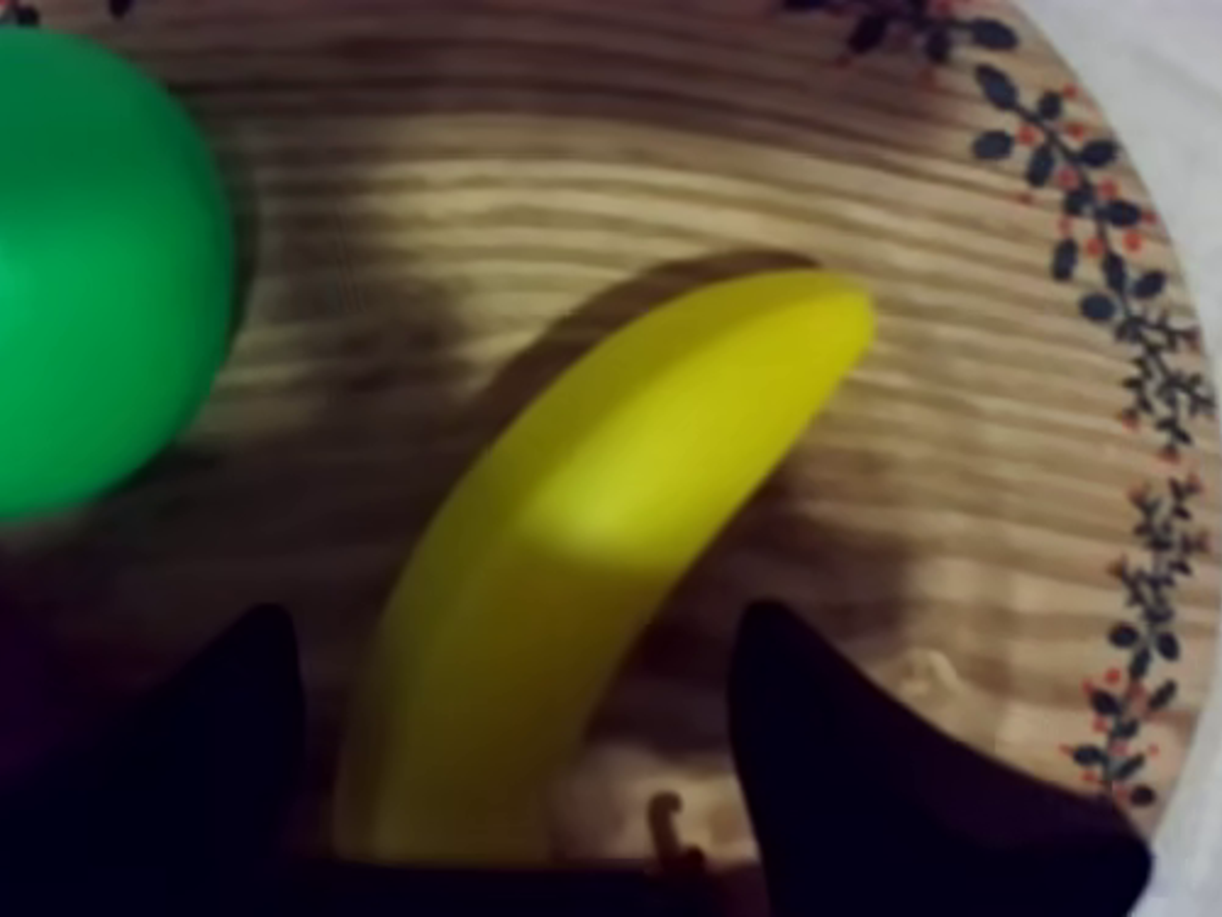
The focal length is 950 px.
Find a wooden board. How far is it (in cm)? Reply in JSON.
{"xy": [518, 159], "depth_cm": 13.6}
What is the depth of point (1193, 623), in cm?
15.2
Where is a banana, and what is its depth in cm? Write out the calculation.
Position in the image: (586, 510)
Edges: (462, 483), (656, 605)
Apparent size = √((656 − 462)² + (605 − 483)²) = 229 px
Real size ≈ 2.9 cm
Distance from the camera = focal length × real size ÷ apparent size = 950 × 2.9 ÷ 229 = 12.0 cm
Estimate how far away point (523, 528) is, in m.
0.114
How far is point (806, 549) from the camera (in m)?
0.152
